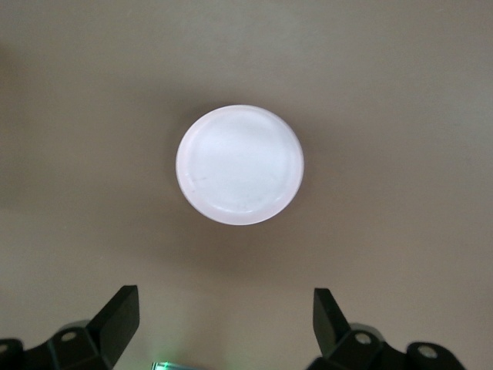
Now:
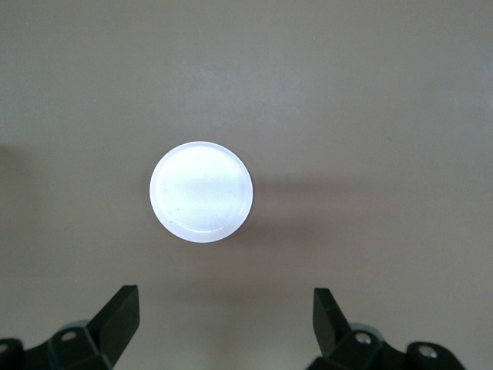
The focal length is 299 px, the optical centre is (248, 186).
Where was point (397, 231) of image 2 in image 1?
[433, 258]
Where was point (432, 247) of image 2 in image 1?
[460, 281]
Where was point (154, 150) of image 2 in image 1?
[193, 101]
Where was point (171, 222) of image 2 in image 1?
[193, 191]
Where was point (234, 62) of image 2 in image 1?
[328, 13]
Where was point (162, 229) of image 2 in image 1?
[181, 196]
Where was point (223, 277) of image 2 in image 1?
[235, 260]
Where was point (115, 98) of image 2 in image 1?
[158, 17]
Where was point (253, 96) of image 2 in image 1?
[336, 66]
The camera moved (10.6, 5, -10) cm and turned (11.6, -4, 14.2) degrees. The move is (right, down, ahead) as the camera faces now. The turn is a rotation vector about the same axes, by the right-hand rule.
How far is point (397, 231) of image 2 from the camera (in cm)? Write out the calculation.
Same point in image 1: (433, 258)
Lens distortion: small
Without the rotation = (433, 258) rotated by (-11.6, 4, -14.2) degrees = (497, 274)
Shift in x = 497 − 397 = 100 px
Pixels from centre = 497 − 248 = 249 px
Depth = (focal length × move right − pixels from centre × move ahead) ÷ shift = (299 × 10.6 − 249 × (-10)) ÷ 100 = (3169.4 − (-2490)) ÷ 100 = 5659.4 ÷ 100 = 56.6 cm
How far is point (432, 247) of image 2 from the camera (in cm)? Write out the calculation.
Same point in image 1: (460, 281)
Lens distortion: small
Without the rotation = (460, 281) rotated by (-11.6, 4, -14.2) degrees = (538, 293)
Shift in x = 538 − 432 = 106 px
Pixels from centre = 538 − 248 = 290 px
Depth = (focal length × move right − pixels from centre × move ahead) ÷ shift = (299 × 10.6 − 290 × (-10)) ÷ 106 = (3169.4 − (-2900)) ÷ 106 = 6069.4 ÷ 106 = 57.3 cm
